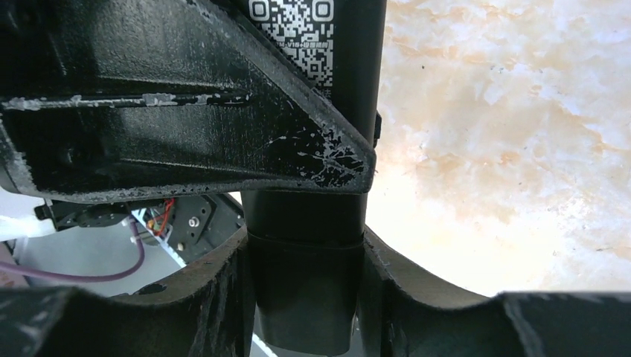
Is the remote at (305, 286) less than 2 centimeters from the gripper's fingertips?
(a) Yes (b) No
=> b
